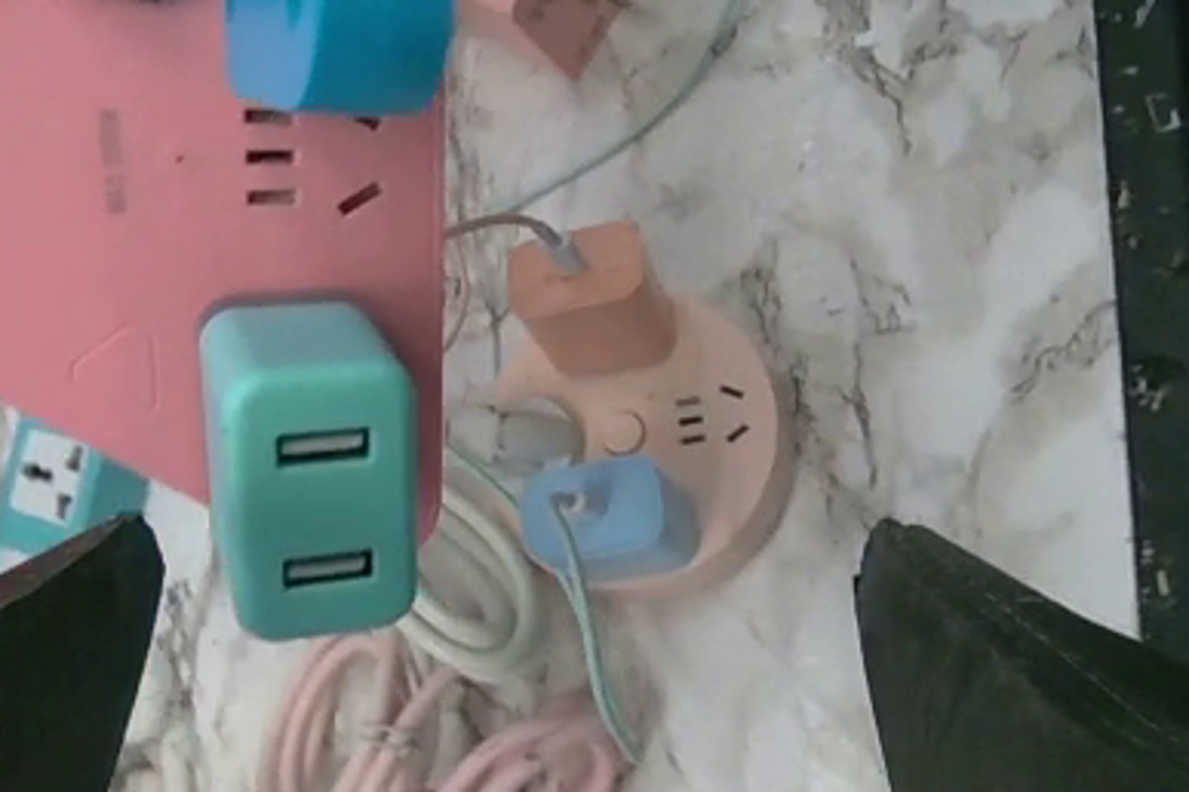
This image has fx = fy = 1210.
Along its longest axis, the teal plug near (x=305, y=394) measures two inches.
A grasp on the teal plug near (x=305, y=394) requires a jaw opening of about one inch.
